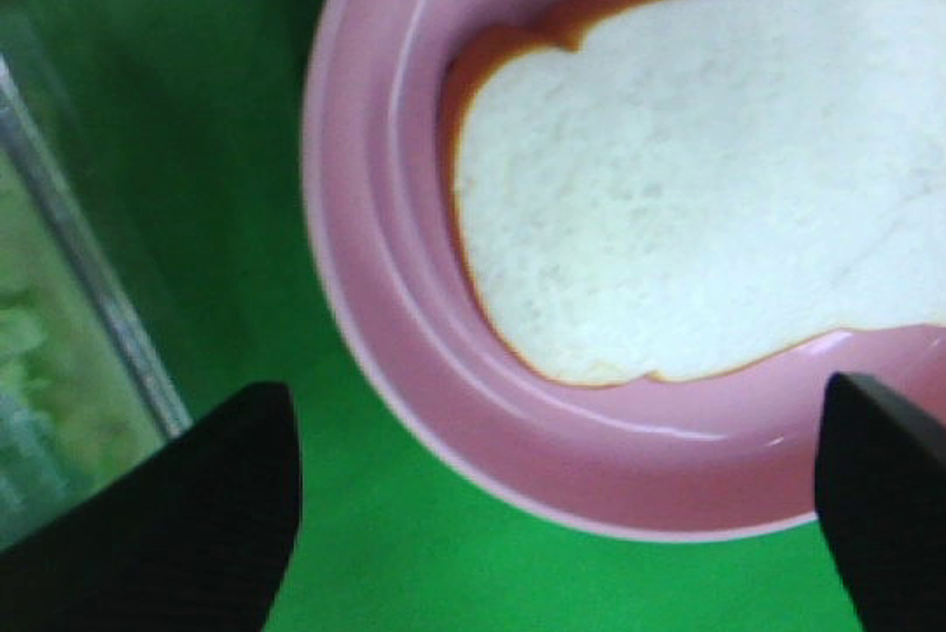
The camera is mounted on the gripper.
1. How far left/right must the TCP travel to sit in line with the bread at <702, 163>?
3.5 cm right
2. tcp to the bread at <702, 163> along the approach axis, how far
roughly 8.9 cm
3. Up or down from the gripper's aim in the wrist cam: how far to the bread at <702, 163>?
1.2 cm up
